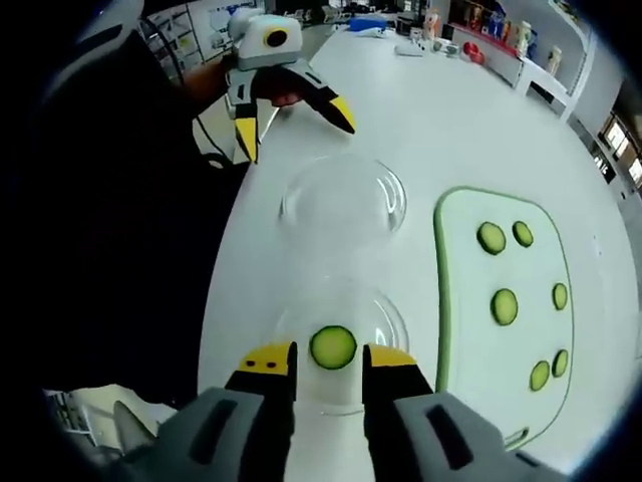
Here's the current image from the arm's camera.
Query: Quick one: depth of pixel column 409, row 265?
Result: Approx. 164 mm.
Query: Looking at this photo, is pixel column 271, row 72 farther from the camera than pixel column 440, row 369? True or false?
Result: True.
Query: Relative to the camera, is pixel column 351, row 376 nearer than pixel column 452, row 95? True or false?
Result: True.
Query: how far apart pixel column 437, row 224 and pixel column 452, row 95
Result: Approx. 341 mm.
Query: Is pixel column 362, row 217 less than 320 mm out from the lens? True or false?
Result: True.
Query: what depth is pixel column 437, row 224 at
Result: Approx. 176 mm.
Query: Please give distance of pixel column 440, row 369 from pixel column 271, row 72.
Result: Approx. 353 mm.
